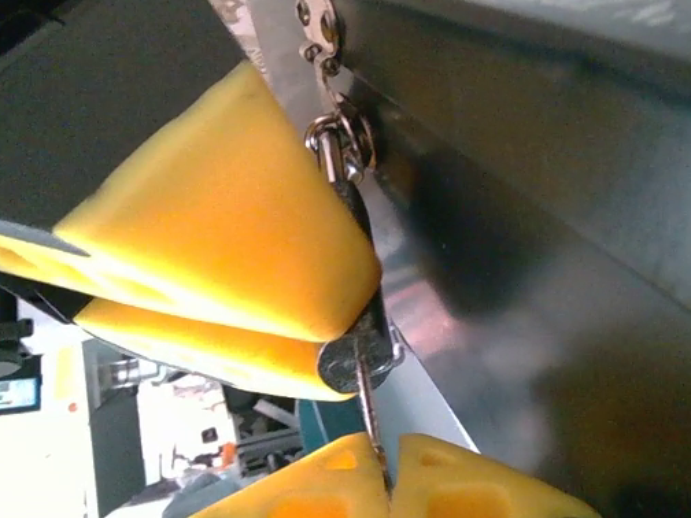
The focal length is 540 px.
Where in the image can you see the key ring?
(339, 147)

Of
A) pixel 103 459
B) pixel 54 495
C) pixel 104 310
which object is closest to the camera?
pixel 104 310

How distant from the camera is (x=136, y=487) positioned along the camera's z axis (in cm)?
100.3

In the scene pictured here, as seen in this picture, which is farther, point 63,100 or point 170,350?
point 170,350

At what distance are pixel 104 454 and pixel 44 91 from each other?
0.99m

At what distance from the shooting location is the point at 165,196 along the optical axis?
0.07 meters

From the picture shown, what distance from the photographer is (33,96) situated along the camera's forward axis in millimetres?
77

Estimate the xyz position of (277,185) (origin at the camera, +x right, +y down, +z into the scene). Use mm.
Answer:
(-9, -10, 76)

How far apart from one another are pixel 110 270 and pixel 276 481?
1.45 inches

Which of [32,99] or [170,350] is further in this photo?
[170,350]

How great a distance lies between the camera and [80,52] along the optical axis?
0.08 m

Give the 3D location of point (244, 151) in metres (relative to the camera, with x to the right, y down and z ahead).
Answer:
(-0.014, -0.015, 0.073)

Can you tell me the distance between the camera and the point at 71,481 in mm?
3299

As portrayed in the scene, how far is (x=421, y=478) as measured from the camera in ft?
0.24

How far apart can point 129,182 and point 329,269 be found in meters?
0.03

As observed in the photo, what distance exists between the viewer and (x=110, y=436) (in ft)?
3.11

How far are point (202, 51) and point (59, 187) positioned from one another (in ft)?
0.09

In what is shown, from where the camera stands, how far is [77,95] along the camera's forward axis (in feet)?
0.25
